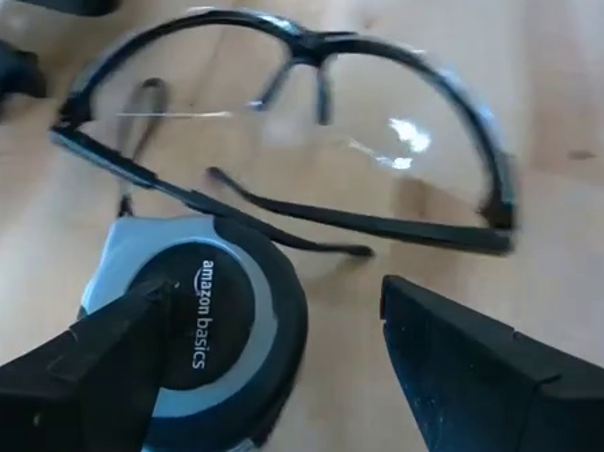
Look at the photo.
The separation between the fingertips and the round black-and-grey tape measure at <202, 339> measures 1.1 inches.
